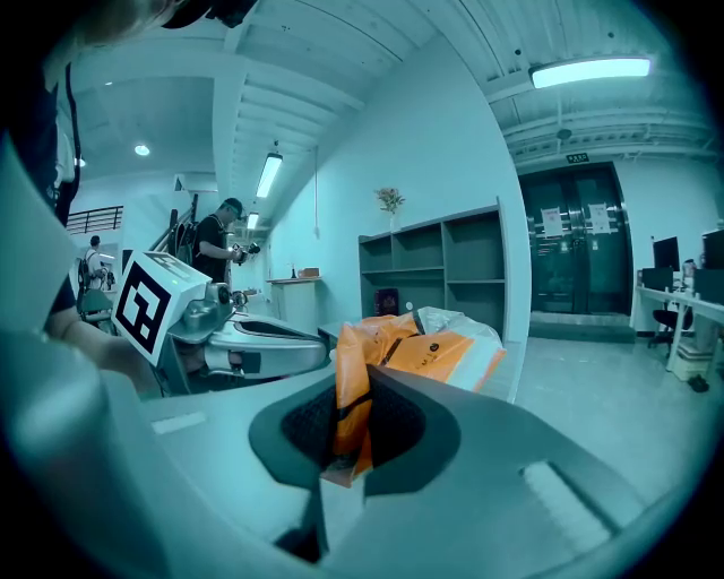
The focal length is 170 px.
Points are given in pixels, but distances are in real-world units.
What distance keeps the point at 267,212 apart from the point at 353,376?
4641mm

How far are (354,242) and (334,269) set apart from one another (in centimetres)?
42.1

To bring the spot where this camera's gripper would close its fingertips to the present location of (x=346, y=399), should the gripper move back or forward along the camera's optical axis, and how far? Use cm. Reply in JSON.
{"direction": "back", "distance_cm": 2.3}

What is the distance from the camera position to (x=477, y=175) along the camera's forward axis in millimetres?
654

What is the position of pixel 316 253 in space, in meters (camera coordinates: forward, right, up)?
(2.059, -0.580, 0.401)

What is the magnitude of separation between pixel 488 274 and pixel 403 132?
108.3 cm

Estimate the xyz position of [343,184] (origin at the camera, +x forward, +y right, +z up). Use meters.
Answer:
(1.534, -0.193, 0.998)

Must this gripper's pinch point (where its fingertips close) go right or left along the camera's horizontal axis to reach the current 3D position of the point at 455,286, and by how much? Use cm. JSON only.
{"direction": "right", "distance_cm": 46.6}

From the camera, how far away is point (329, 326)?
1.11 metres

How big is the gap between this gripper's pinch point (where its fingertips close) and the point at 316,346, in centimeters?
5.8

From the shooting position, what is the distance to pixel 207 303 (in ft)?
0.45

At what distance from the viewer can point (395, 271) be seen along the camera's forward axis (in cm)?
103.6

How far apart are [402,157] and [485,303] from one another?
1.04 meters

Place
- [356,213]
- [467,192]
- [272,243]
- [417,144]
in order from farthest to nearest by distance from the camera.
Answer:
[272,243], [356,213], [417,144], [467,192]

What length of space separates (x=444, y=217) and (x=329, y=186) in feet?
4.94

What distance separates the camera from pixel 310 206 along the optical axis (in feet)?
6.97

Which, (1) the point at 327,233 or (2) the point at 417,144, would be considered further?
(1) the point at 327,233

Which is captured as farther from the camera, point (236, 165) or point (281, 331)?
point (236, 165)

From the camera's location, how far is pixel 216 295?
143 millimetres

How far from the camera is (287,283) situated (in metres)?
1.42

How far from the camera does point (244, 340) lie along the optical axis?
124mm

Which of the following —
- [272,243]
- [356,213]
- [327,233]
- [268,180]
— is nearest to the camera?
[356,213]

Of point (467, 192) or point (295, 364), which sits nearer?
point (295, 364)

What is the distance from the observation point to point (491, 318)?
67.8cm

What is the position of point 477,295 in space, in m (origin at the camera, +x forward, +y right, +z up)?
(0.725, 0.548, -0.046)

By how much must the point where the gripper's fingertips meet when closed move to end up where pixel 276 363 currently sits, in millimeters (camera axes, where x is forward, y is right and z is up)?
(27, -69, -15)

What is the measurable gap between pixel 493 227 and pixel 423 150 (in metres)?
0.64
